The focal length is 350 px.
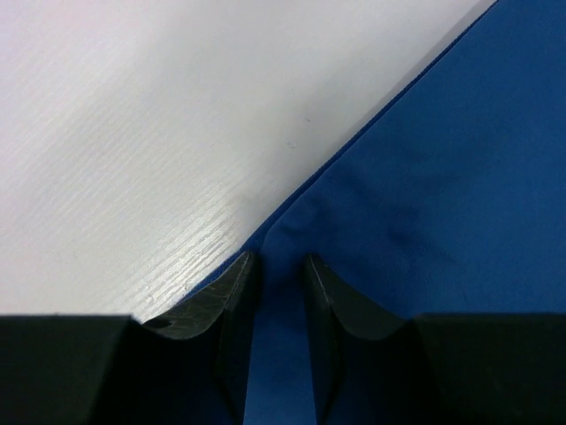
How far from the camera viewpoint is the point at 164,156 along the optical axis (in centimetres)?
14.9

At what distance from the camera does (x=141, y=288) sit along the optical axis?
151mm

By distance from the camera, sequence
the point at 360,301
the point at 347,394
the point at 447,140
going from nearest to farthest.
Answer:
the point at 347,394
the point at 360,301
the point at 447,140

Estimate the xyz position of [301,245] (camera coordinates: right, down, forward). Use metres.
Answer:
(0.008, 0.014, 0.145)

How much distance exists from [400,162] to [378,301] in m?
0.059

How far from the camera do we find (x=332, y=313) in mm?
80

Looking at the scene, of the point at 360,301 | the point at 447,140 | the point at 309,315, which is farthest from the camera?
the point at 447,140

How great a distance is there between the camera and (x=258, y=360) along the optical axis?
14.7 centimetres

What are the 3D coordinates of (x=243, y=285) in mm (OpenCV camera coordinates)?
(-11, 23, 106)

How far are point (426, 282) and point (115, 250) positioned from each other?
0.134 metres

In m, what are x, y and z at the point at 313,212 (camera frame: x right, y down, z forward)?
(0.013, 0.000, 0.144)

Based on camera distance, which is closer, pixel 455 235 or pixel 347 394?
pixel 347 394

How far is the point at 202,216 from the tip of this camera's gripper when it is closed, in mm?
35

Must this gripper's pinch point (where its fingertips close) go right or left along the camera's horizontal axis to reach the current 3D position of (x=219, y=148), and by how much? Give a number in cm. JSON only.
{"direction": "left", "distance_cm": 2.3}

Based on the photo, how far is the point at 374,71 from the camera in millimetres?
145

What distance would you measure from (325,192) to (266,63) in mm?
60

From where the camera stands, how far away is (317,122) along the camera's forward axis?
0.147 meters

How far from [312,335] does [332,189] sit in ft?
0.202

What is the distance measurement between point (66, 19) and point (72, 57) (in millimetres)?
16

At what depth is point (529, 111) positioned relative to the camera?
0.141m

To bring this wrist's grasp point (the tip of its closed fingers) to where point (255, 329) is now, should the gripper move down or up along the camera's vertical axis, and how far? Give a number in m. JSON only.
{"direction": "down", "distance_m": 0.031}

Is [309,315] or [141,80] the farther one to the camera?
[141,80]

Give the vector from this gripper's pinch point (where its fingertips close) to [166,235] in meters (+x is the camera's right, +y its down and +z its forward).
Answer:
(-0.047, -0.008, 0.001)

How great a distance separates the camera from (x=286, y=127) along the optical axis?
14.7cm

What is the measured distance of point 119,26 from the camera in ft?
0.482

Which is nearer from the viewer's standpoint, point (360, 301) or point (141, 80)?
point (360, 301)
